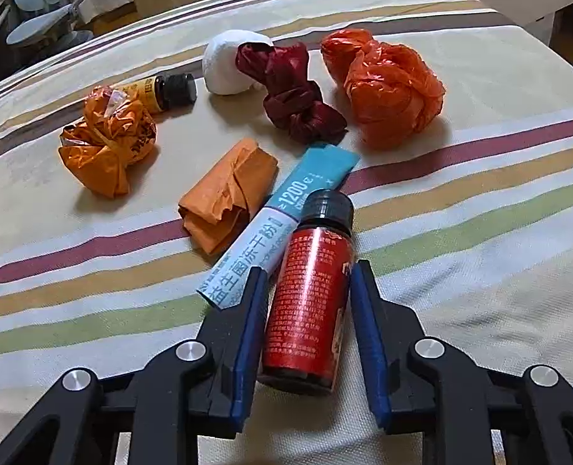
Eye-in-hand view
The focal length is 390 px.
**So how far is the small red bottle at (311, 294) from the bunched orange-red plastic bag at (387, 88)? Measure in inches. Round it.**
They're about 4 in apart.

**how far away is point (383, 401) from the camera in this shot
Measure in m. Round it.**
Its depth is about 0.07 m.

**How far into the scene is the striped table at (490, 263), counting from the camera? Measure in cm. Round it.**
Roughly 13 cm.

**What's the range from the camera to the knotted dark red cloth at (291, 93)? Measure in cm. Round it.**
Roughly 17 cm.

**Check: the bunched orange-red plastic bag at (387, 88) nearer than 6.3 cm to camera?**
no

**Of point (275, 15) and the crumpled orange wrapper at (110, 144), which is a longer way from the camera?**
Point (275, 15) is further.

